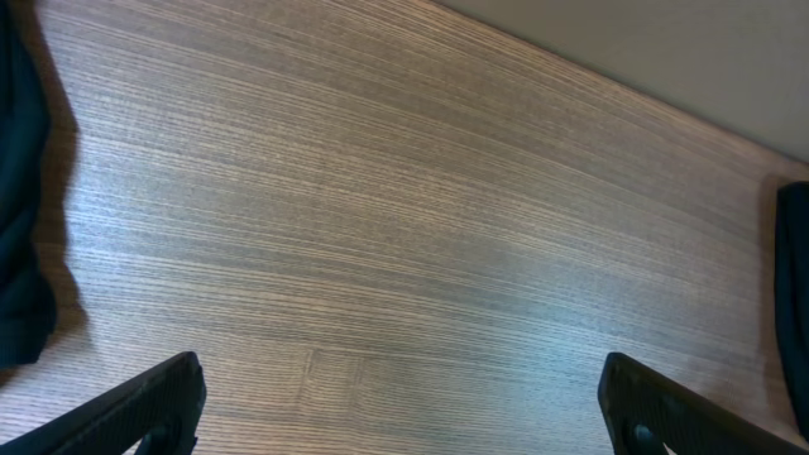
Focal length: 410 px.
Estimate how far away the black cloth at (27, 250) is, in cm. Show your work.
Physical size ~ 17.3 cm
Opposite edges: (27, 54), (27, 362)
Size in pixels = 362 - 54 = 308 px
Distance from the camera = focal length * physical size / size in pixels = 410 * 17.3 / 308 = 23.0 cm
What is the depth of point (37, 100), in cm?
23.0
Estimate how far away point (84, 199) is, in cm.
24.7
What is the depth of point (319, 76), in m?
0.299
